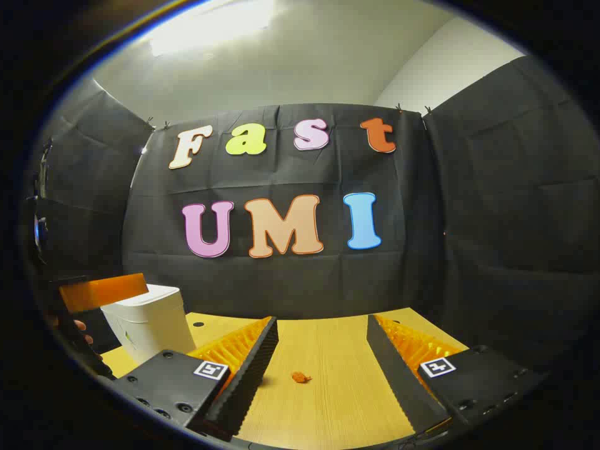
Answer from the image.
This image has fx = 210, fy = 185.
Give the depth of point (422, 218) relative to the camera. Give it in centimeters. ~96 centimeters
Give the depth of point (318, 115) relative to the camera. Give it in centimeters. ~109 centimeters
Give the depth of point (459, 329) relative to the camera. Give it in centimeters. ~75 centimeters
